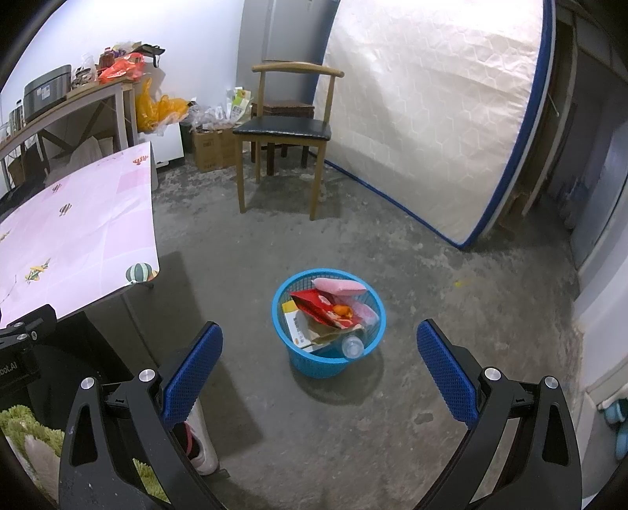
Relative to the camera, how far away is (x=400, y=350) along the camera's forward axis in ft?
2.188

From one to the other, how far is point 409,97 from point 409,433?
1.436 m

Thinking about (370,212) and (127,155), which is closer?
(127,155)

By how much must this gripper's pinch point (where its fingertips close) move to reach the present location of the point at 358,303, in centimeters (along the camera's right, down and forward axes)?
(8.2, 6.2, 38.5)

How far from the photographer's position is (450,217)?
3.536ft

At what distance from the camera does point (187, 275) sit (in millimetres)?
771

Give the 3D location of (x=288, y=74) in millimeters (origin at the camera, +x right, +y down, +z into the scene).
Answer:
(-240, -1359, 1396)

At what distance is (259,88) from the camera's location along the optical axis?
3.178 ft

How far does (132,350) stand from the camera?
52.1cm

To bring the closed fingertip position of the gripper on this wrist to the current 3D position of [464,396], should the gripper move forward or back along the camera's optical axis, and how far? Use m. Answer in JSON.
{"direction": "back", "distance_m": 0.069}

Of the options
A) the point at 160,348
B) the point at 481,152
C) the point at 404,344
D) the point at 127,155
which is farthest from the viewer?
the point at 481,152

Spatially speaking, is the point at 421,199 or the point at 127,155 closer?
the point at 127,155

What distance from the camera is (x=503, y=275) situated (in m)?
0.981

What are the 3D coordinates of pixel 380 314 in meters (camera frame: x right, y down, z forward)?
(0.130, 0.123, 0.504)

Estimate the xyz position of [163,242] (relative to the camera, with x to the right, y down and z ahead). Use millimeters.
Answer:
(-673, -66, 870)

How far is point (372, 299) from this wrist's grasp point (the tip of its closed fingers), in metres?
0.427

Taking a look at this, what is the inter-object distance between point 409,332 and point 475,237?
651 millimetres

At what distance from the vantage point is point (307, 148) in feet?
4.946

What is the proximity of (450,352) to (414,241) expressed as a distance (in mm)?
1083

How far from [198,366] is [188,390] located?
1.2 centimetres

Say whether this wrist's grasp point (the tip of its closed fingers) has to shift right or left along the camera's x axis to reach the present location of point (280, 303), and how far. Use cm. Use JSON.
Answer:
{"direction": "left", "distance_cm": 9.1}

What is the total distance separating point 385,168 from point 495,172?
0.643 metres

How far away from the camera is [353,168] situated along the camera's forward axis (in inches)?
58.41

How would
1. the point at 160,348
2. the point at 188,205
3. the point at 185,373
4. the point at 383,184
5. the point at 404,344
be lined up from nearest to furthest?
the point at 185,373
the point at 160,348
the point at 404,344
the point at 188,205
the point at 383,184

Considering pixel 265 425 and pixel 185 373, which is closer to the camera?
pixel 185 373

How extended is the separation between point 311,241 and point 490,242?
109.0 centimetres

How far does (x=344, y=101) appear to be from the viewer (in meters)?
1.344
